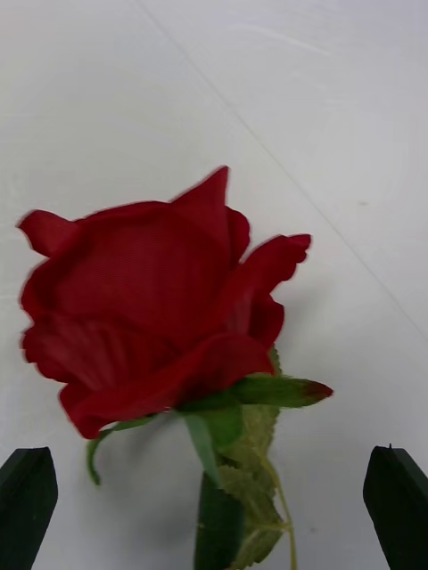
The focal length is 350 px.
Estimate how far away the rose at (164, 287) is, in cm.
9.2
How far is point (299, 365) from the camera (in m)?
0.153
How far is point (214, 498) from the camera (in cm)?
10.6
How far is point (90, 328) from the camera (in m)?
0.085
